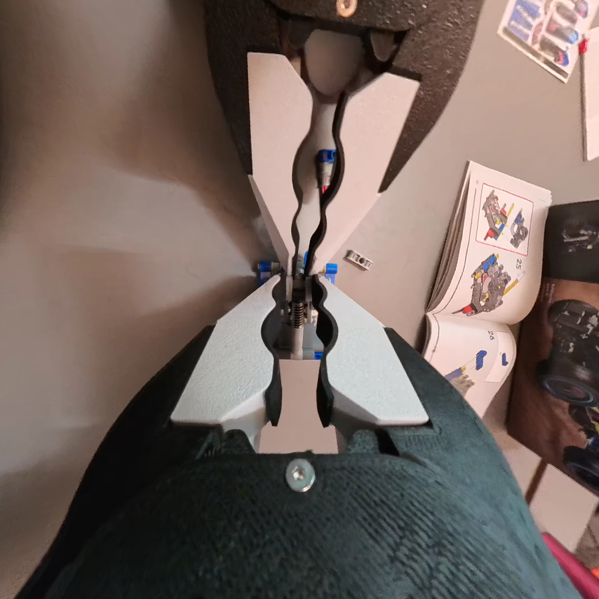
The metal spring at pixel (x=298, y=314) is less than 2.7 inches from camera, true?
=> no
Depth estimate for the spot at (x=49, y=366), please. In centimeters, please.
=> 17.1 centimeters
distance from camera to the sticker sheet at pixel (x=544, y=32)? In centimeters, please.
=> 20.6 centimeters
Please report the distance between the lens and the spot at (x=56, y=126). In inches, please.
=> 5.7 inches
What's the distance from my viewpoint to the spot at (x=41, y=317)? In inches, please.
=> 6.5 inches
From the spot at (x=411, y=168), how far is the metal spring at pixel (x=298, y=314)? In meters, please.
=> 0.156 meters
